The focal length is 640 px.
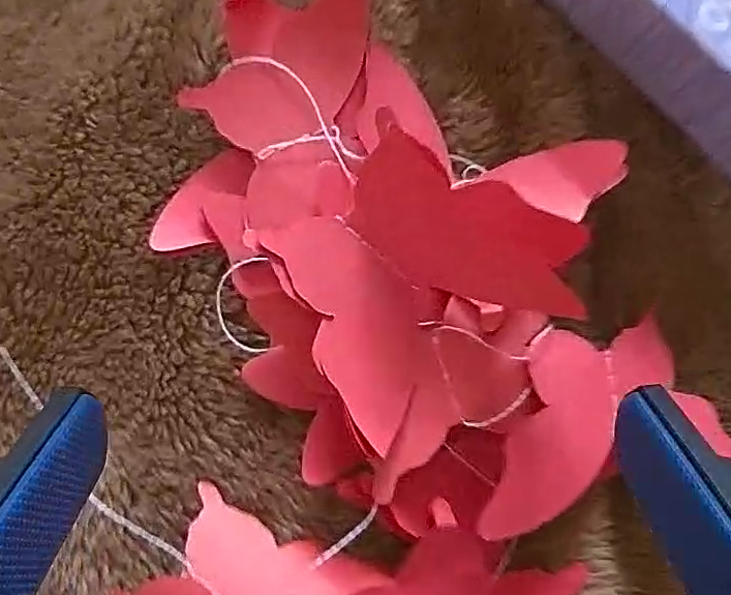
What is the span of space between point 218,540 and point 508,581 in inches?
2.63

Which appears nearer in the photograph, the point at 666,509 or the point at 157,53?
the point at 666,509

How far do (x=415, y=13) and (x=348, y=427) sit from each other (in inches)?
3.99

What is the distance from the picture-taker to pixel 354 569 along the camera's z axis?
5.28 inches

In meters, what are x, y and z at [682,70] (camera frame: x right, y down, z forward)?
(0.079, -0.054, 0.137)

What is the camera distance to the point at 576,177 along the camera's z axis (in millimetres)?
141

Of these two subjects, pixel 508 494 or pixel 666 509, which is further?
pixel 508 494

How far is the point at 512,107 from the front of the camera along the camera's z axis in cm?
15.2

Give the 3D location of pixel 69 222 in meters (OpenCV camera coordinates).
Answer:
(-0.072, -0.016, 0.143)

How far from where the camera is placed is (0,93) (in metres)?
0.14

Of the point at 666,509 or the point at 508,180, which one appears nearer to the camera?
the point at 666,509

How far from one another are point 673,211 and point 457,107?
65mm

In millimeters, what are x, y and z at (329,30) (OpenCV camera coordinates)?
(-9, -64, 145)

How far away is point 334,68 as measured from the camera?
0.471 ft

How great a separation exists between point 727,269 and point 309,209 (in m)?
0.12

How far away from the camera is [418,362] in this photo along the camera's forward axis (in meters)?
0.14

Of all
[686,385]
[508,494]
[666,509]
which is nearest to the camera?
[666,509]

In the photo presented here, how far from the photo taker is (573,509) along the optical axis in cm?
14.5

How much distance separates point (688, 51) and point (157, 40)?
0.13 meters

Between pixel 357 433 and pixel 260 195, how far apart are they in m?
0.06

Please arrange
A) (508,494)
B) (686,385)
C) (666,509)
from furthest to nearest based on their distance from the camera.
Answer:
1. (686,385)
2. (508,494)
3. (666,509)

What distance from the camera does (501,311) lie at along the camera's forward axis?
0.14 metres

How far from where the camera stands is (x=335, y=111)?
14.2 cm
